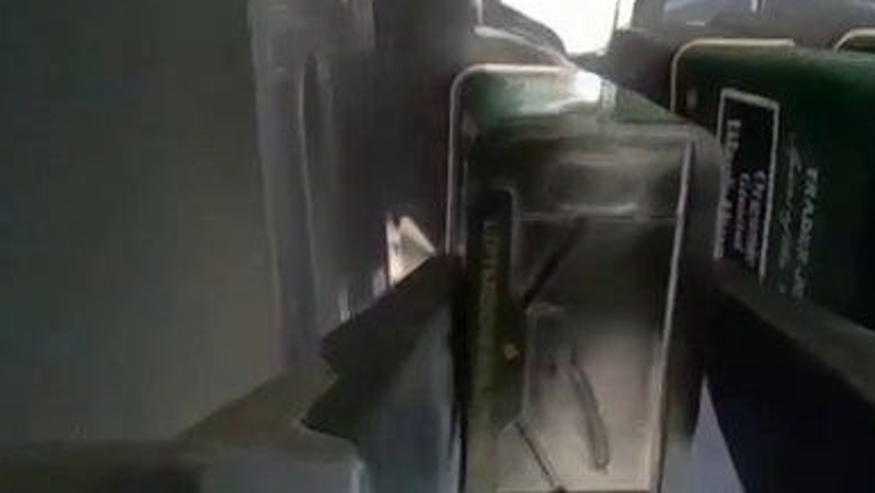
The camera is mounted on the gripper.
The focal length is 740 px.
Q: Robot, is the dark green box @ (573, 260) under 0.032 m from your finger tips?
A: Yes
